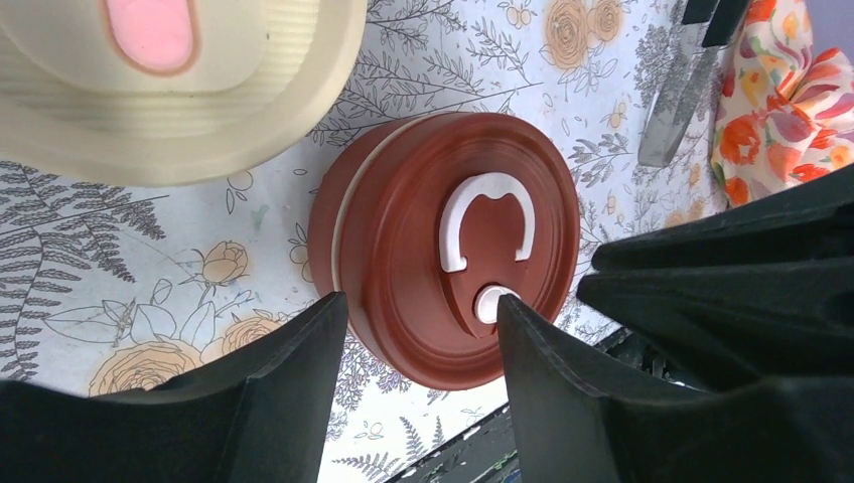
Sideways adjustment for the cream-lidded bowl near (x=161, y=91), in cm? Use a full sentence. Compared with the fingertips, the cream-lidded bowl near (x=161, y=91) sits off to the side by 6.3 centimeters to the left.
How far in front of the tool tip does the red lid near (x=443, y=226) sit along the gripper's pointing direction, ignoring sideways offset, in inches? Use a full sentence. The approach depth from the fingertips to the red lid near (x=443, y=226) is about 1.0 inches.
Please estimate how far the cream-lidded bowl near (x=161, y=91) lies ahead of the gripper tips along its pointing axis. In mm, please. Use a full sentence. In the pointing direction, the distance still to close between the jaws and the cream-lidded bowl near (x=161, y=91) is 14 millimeters.
